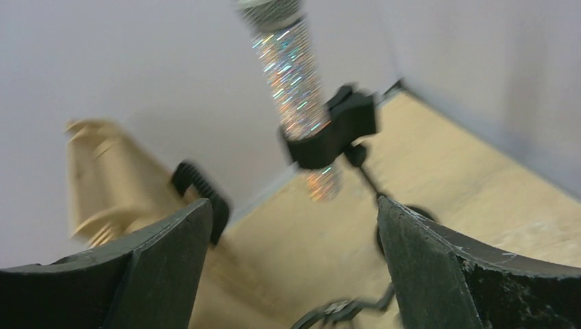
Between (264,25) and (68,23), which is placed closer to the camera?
(264,25)

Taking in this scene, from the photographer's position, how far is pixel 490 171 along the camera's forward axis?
50.0 centimetres

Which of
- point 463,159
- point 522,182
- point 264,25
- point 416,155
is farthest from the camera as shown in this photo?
point 416,155

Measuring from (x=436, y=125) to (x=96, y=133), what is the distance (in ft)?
1.944

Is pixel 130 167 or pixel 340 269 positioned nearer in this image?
pixel 130 167

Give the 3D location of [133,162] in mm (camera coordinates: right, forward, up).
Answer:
(-186, 340, 7)

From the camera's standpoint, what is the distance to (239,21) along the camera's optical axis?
50.4 centimetres

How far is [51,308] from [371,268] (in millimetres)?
521

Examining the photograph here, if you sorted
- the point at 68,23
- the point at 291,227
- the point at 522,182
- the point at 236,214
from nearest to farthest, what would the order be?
the point at 68,23 → the point at 522,182 → the point at 291,227 → the point at 236,214

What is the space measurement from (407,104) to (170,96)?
503mm

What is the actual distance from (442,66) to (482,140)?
0.166m

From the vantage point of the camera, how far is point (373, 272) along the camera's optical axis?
1.674 feet

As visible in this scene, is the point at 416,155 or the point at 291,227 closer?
the point at 416,155

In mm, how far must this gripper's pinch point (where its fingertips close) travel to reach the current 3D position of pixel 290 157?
143

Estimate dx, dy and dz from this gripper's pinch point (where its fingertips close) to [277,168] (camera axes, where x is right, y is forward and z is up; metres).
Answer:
(-0.044, 0.583, 0.026)

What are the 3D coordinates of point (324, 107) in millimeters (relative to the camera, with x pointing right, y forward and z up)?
(25, 264, 54)

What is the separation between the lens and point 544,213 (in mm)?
427

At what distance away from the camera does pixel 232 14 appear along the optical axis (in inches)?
19.42

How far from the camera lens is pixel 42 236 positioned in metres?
0.607

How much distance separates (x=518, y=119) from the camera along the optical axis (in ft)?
1.478

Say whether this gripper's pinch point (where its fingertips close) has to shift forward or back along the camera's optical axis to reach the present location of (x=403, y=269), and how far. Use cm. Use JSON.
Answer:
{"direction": "back", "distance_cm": 2.9}

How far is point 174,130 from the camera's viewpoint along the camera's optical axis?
0.571 m

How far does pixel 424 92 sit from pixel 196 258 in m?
0.674

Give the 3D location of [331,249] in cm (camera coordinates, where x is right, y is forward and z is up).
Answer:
(6.8, 57.6, -15.6)

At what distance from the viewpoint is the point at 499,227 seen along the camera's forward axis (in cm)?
44.7

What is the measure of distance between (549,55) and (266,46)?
335 millimetres

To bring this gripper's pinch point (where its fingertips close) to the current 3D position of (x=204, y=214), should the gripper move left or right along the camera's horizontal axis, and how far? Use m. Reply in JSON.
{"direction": "left", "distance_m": 0.038}
